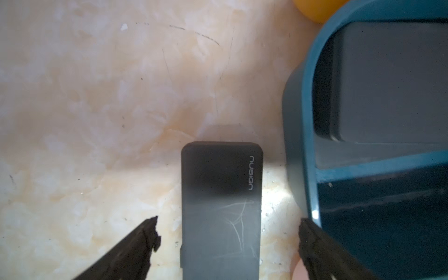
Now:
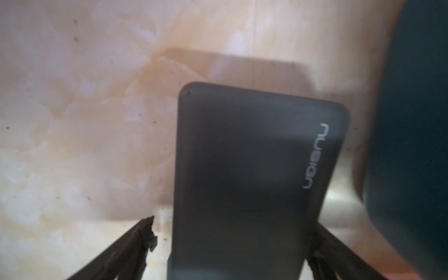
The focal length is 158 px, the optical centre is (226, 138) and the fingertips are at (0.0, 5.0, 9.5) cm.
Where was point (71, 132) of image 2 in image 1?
[117, 177]
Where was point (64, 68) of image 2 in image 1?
[116, 141]
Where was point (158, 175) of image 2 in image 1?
[170, 197]
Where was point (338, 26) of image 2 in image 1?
[259, 104]
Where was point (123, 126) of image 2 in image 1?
[148, 169]
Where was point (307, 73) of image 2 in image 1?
[248, 128]
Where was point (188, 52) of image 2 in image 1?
[183, 125]
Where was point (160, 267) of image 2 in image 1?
[174, 266]
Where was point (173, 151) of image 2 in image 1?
[179, 180]
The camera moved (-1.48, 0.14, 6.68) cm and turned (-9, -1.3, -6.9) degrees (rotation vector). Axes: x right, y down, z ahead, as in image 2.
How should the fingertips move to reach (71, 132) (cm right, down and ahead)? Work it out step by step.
In image 1: (117, 177)
Lens distortion: small
Corrected for the turn = (117, 177) rotated by (9, 1.3, 6.9) degrees = (122, 139)
Parallax in x = 122 - 71 = 51 px
Pixels from centre = 122 - 226 = -104 px
Depth = (focal length * move right - pixels from centre * move ahead) / parallax = (158 * (-1.48) - (-104) * 6.68) / 51 = (-233.84 - (-694.72)) / 51 = 460.88 / 51 = 9.0 cm
Right of the camera = (x - centre x) * depth / focal length = (71 - 226) * 9.0 / 158 = -8.8 cm
Down from the camera = (y - centre y) * depth / focal length = (132 - 138) * 9.0 / 158 = -0.3 cm
Offset = (right, down, depth) - fingertips = (-8.8, -0.3, 9.0) - (0.0, 5.0, 9.5) = (-8.8, -5.3, -0.5) cm
Would the fingertips close on that exact spot? no
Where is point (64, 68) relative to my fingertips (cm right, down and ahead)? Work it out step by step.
In image 1: (116, 141)
Lens distortion: small
Corrected for the turn = (116, 141) rotated by (9, 1.3, 6.9) degrees = (121, 103)
Parallax in x = 121 - 64 = 57 px
Pixels from centre = 121 - 226 = -105 px
Depth = (focal length * move right - pixels from centre * move ahead) / parallax = (158 * (-1.48) - (-105) * 6.68) / 57 = (-233.84 - (-701.4)) / 57 = 467.56 / 57 = 8.2 cm
Right of the camera ~ -8.4 cm
Down from the camera ~ -3.4 cm
Offset = (right, down, depth) - fingertips = (-8.4, -3.4, 8.2) - (0.0, 5.0, 9.5) = (-8.4, -8.4, -1.3) cm
Would the fingertips close on that exact spot? no
